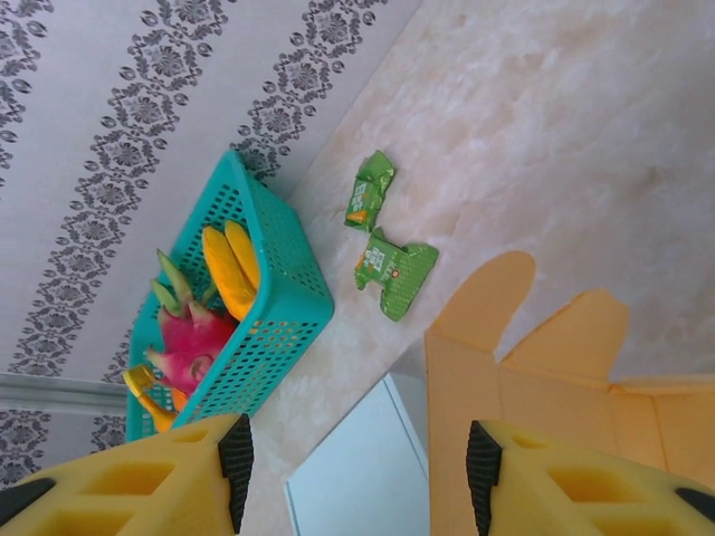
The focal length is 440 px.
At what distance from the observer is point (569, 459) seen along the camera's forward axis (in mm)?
71

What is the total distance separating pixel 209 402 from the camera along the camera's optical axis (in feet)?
1.45

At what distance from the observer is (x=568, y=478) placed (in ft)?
0.23

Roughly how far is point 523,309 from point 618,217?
0.08 m

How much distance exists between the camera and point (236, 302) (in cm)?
48.0

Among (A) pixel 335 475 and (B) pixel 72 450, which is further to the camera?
(B) pixel 72 450

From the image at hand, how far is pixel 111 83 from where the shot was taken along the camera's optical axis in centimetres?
44.6

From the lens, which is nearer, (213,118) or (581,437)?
(581,437)

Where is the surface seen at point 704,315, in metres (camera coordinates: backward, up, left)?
(-0.215, -0.022, -0.176)

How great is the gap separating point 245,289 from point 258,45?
26.2 centimetres

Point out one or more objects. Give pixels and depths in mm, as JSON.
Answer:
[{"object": "pale blue sheet", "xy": [358, 469], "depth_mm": 312}]

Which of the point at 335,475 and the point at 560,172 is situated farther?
the point at 335,475

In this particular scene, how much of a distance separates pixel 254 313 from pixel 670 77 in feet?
1.06

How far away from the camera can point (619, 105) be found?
275 millimetres

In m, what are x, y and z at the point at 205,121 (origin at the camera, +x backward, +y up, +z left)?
(-0.500, 0.172, 0.166)

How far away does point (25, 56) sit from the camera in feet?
1.35

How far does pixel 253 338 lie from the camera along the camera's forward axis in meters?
0.40

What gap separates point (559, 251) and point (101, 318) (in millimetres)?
636
